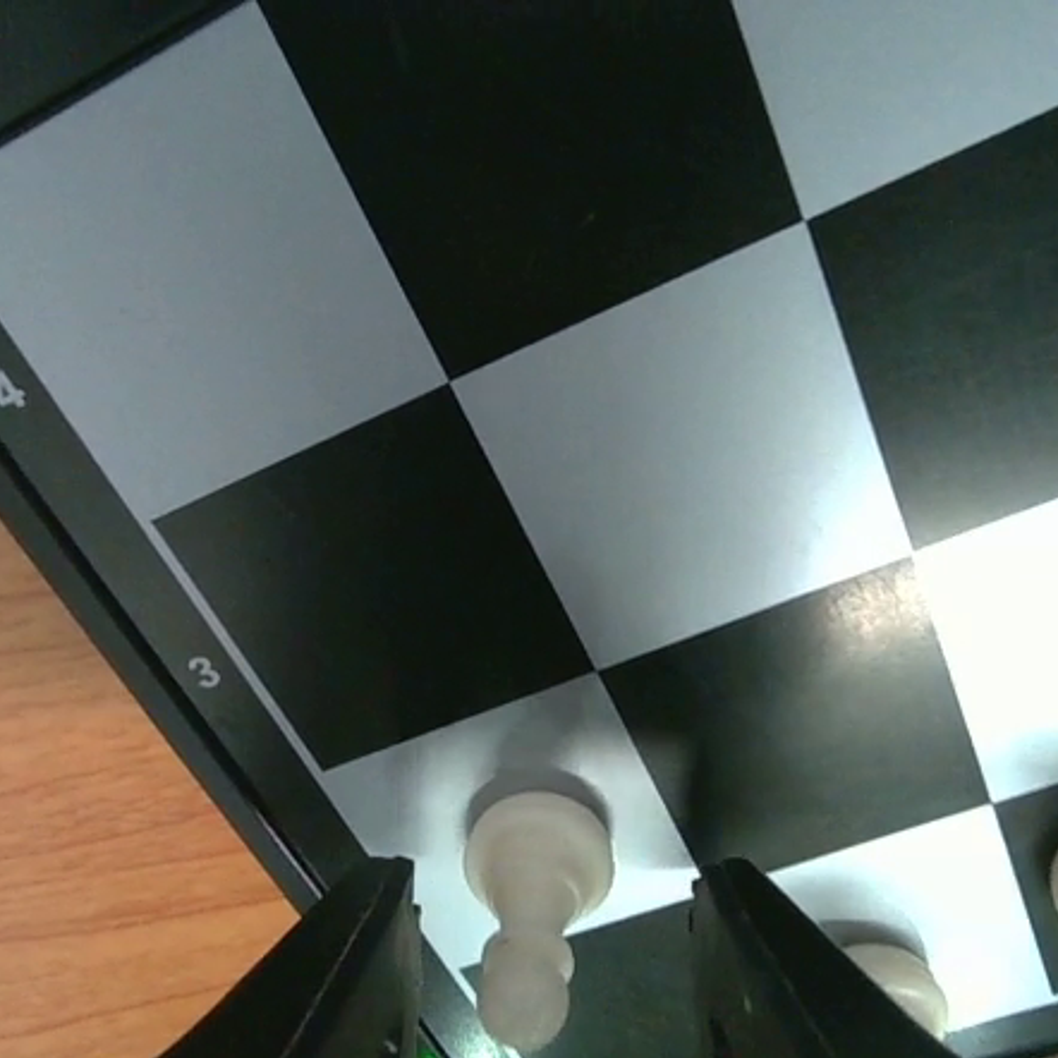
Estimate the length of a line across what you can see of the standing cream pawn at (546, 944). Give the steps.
Real span ≈ 2.5 cm
Edge pixels: (529, 778), (556, 1035)
Apparent span = √((556 - 529)² + (1035 - 778)²) = 258 px
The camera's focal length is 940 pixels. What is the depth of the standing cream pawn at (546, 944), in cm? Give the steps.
Distance = focal length · real span / apparent span = 940 · 2.5 / 258 = 9.1 cm
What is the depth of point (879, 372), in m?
0.078
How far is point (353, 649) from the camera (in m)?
0.092
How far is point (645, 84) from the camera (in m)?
0.070
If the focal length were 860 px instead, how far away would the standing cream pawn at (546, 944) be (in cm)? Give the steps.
Distance = focal length · real span / apparent span = 860 · 2.5 / 258 = 8.3 cm
